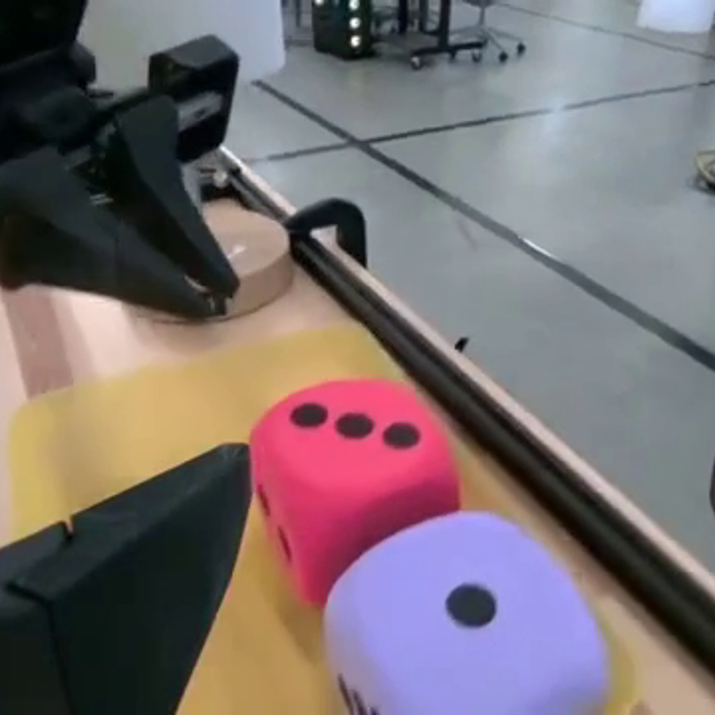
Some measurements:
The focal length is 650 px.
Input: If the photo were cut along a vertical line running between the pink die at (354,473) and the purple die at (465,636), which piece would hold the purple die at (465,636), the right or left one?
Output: right
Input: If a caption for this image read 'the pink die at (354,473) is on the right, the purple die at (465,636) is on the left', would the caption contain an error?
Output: yes
